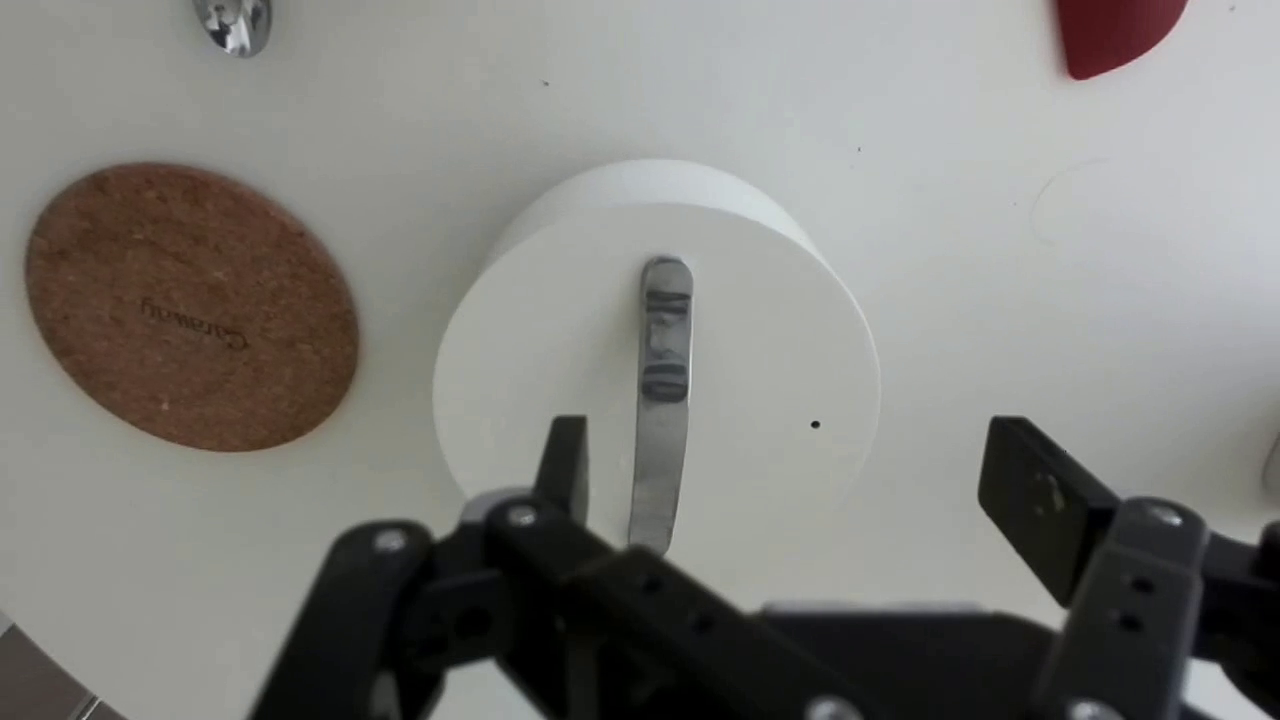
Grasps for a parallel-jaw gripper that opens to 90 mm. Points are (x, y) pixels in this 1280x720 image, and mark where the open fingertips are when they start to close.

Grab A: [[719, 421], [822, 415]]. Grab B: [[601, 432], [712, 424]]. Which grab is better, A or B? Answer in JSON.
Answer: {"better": "B", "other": "misses"}

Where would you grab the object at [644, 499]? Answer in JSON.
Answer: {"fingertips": [[611, 398], [707, 400]]}

